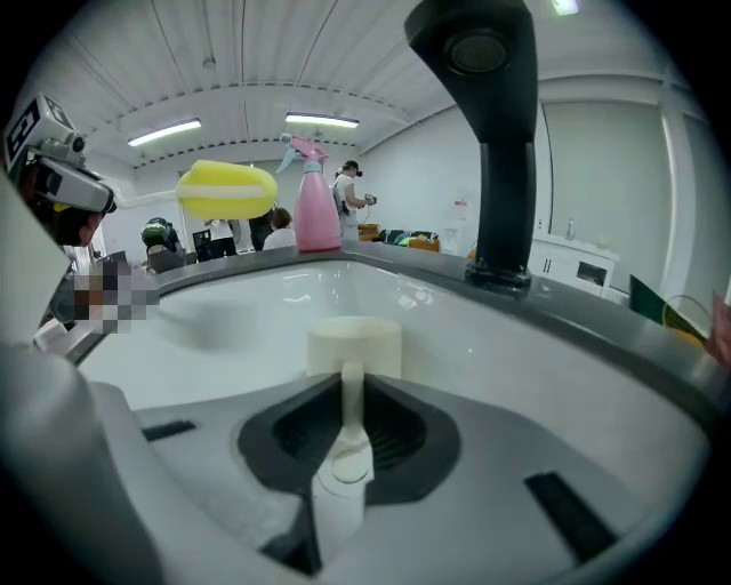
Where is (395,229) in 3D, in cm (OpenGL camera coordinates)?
(83.7, 133.8, -354.2)

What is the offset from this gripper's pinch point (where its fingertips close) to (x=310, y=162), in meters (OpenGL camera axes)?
(-0.073, 0.274, -0.144)

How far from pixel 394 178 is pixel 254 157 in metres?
3.10

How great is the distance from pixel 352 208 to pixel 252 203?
2.15 meters

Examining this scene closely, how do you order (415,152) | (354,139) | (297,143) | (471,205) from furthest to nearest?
(354,139) → (415,152) → (471,205) → (297,143)

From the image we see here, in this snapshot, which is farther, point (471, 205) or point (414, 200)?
point (414, 200)

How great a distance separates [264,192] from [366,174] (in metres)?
4.64

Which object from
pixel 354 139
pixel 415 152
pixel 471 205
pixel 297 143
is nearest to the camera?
pixel 297 143

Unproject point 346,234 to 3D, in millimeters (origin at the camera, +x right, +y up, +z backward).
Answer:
(-132, 730, -2166)

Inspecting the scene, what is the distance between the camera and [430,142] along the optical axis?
87.46 inches

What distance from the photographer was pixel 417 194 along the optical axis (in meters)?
2.82

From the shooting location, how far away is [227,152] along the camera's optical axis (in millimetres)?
2509

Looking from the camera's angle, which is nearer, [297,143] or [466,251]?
[297,143]

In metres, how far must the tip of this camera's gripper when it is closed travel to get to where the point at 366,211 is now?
4.53

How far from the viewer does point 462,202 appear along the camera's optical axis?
1.99 meters

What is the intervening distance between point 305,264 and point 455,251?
248.5 cm

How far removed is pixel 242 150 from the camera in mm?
2641

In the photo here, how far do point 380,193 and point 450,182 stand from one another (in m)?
1.74

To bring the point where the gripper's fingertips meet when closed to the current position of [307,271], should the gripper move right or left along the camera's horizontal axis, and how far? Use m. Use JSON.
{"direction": "left", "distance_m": 0.065}

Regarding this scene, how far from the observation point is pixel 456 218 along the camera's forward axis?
2.13 meters

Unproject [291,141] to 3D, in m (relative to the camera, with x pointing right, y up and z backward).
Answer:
(-0.107, 0.248, -0.221)

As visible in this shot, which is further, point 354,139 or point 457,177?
point 354,139

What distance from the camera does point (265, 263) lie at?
0.793 feet

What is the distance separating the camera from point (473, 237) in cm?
214.1

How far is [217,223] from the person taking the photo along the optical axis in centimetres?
208.5

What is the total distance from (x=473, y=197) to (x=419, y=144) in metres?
1.42
